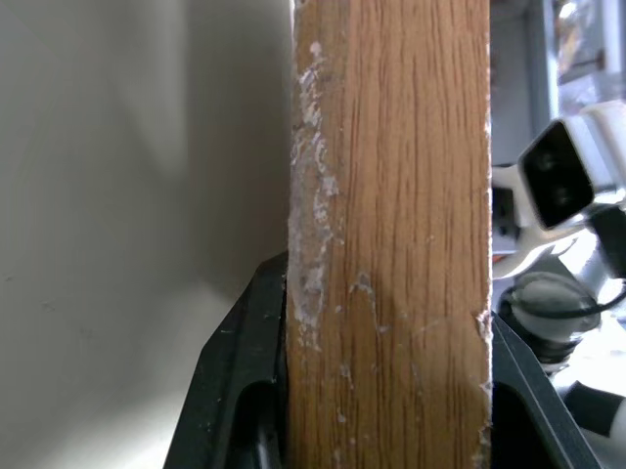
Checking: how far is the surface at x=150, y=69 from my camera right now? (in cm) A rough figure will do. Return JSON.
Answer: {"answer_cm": 10}
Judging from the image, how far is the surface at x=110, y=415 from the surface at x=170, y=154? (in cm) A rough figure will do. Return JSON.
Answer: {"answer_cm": 7}
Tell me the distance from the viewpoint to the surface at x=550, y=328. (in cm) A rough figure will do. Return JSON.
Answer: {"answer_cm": 30}
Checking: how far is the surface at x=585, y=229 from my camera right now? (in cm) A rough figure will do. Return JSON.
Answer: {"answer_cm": 18}
